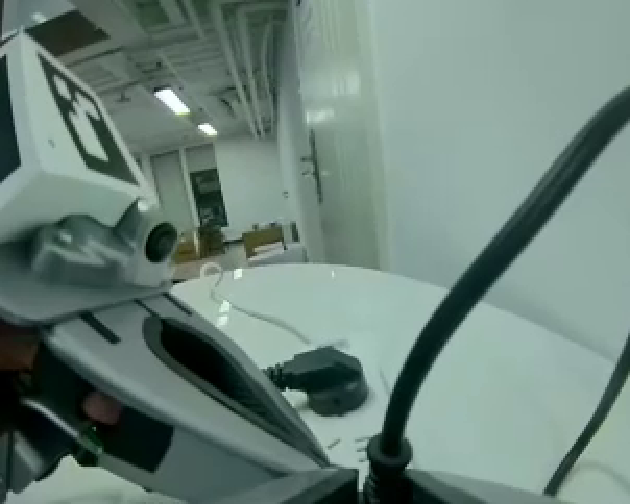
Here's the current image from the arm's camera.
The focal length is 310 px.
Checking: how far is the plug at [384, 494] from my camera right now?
about 8.2 centimetres

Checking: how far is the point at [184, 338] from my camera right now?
about 12.7 centimetres

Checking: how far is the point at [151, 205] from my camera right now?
about 11.8 centimetres

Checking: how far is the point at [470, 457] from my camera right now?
about 13.9 centimetres

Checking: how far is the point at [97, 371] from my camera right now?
about 7.4 centimetres

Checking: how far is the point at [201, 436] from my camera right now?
about 7.9 centimetres

